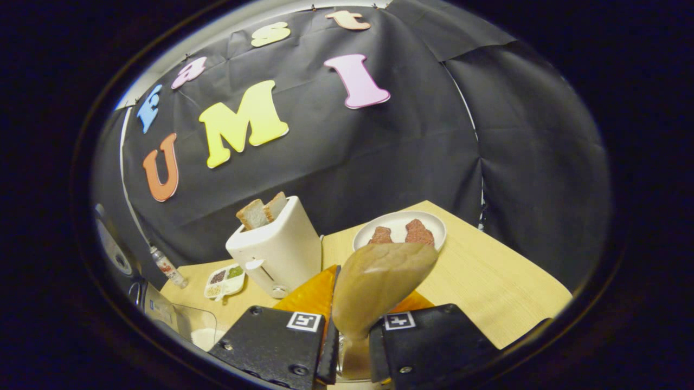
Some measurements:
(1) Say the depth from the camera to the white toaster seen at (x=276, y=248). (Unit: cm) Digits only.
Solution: 23.0
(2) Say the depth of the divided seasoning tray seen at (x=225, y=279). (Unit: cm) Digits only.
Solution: 34.2
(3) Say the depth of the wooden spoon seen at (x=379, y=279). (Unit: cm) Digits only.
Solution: 5.2
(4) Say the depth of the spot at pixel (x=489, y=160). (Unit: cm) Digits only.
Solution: 55.2
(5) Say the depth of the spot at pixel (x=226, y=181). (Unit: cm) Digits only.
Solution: 51.4
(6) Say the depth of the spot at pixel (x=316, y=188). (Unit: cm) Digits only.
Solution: 56.7
